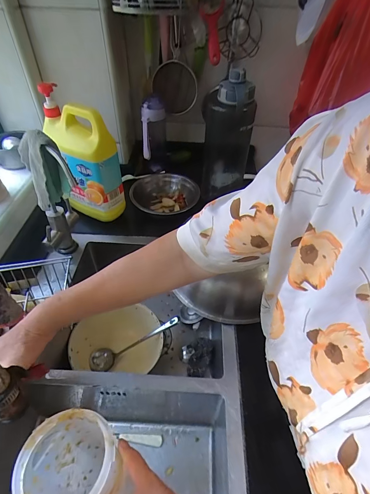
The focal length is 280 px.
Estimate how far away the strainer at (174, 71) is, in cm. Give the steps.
Opposite edges: (174, 15), (174, 115)
Actual span ≈ 26.9 cm
Span in pixels = 115 − 15 = 100 px
Distance = focal length × actual span / span in pixels = 280 × 26.9 / 100 = 75.3 cm
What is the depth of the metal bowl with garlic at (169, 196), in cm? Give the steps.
Opposite edges: (129, 194), (200, 194)
Actual span ≈ 19.4 cm
Span in pixels = 200 − 129 = 71 px
Distance = focal length × actual span / span in pixels = 280 × 19.4 / 71 = 76.5 cm
